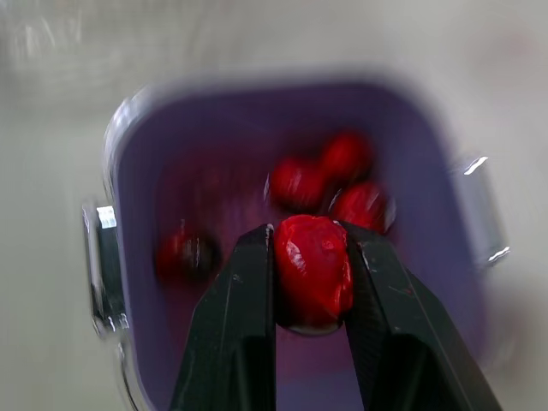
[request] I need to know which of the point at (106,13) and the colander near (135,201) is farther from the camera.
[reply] Between the point at (106,13) and the colander near (135,201), the greater distance from the camera belongs to the point at (106,13).
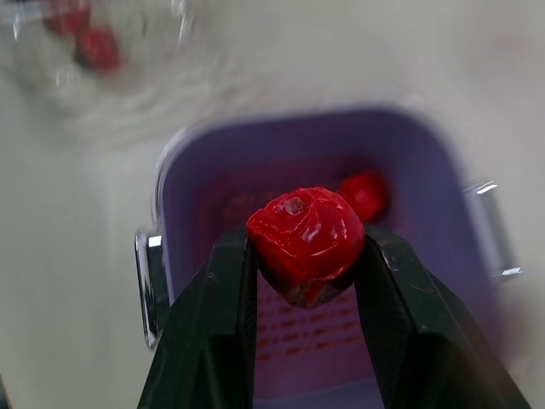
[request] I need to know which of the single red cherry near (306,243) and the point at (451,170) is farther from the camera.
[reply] Between the single red cherry near (306,243) and the point at (451,170), the greater distance from the camera belongs to the point at (451,170).
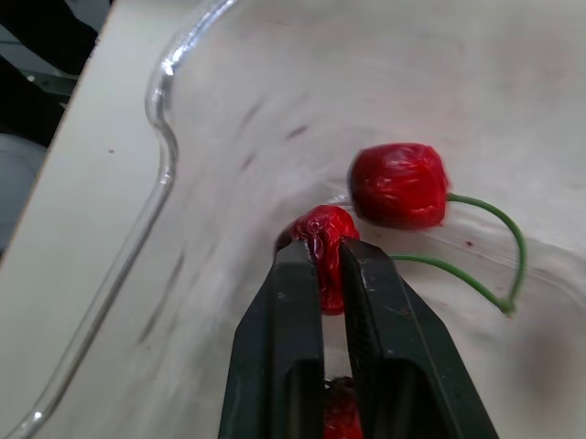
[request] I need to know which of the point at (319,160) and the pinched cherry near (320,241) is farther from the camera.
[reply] Between the point at (319,160) and the pinched cherry near (320,241), the greater distance from the camera belongs to the point at (319,160).
